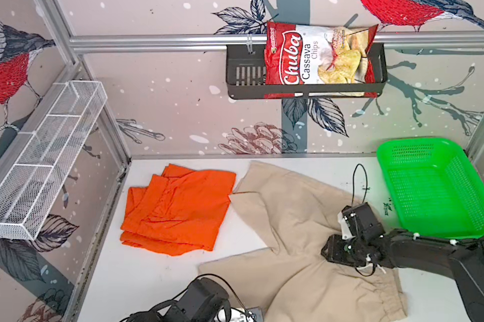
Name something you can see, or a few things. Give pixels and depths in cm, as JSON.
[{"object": "red cassava chips bag", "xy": [302, 61], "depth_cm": 89.6}]
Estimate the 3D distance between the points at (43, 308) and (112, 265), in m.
0.18
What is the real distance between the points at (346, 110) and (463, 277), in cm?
74.1
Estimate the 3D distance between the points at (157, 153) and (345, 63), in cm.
72.1
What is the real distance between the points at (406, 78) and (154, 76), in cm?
73.2
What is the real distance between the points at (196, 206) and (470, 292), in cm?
78.0
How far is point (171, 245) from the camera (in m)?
0.99
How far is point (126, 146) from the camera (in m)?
1.24
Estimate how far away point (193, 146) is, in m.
1.24
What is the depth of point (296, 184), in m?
1.15
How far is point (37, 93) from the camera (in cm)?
86.2
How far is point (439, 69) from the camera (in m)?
1.04
